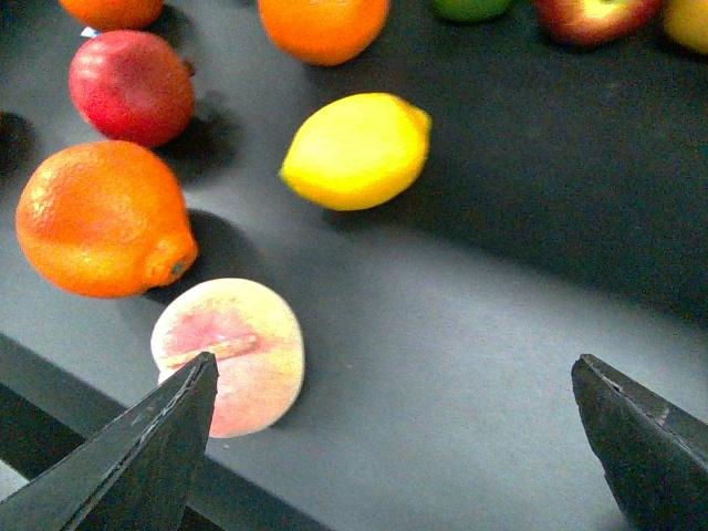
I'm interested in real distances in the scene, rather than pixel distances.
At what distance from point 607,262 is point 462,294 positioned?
0.273ft

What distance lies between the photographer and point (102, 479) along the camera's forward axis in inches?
2.47

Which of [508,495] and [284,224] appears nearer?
[508,495]

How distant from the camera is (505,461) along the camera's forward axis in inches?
8.47

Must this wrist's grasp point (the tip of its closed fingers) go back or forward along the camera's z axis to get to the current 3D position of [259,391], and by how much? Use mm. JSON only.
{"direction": "forward", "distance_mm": 110}

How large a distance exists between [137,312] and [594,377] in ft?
0.874

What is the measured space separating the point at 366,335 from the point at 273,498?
0.097m

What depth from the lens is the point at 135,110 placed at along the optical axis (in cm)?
27.8

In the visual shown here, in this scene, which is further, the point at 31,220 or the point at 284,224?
the point at 284,224

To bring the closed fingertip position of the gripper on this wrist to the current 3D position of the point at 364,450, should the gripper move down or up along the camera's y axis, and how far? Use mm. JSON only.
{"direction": "down", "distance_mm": 70}

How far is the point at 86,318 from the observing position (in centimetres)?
28.3

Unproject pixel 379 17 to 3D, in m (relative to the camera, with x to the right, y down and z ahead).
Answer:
(0.017, -0.170, 0.293)

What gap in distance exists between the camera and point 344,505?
0.720 feet

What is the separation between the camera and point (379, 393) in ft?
0.774

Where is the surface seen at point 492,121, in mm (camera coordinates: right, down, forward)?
(92, -100, 292)

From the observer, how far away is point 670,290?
0.773 feet

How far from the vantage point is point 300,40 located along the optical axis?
286mm

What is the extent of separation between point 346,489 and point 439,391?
0.069 metres

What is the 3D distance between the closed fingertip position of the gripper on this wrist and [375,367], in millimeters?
144

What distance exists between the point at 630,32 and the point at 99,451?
1.186 ft

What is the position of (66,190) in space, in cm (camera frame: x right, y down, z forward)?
(-14.7, -4.1, 22.3)

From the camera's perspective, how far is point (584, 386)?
3.72 inches

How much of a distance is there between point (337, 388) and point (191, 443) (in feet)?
0.514

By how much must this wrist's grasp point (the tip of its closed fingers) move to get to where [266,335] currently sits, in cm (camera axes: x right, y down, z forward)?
(-5.2, 0.9, 11.8)
